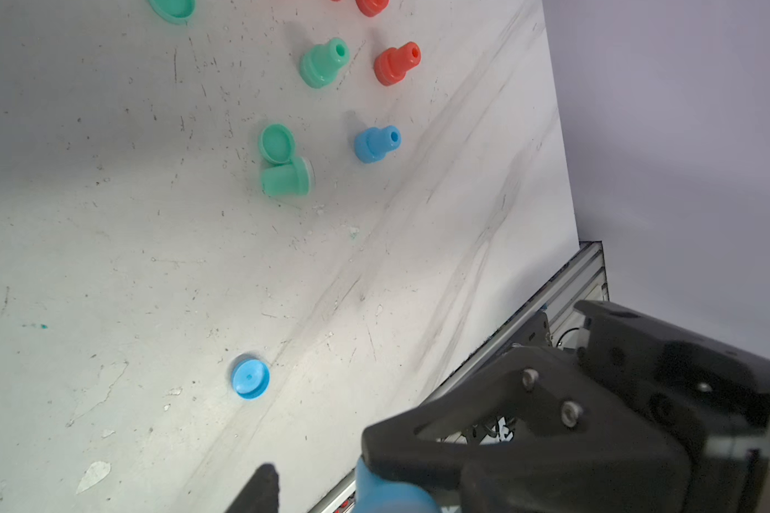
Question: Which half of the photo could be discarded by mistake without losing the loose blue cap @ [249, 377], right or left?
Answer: Right.

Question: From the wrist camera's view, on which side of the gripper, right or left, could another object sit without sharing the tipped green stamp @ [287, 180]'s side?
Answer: Right.

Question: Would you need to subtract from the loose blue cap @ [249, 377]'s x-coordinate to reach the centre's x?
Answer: No.

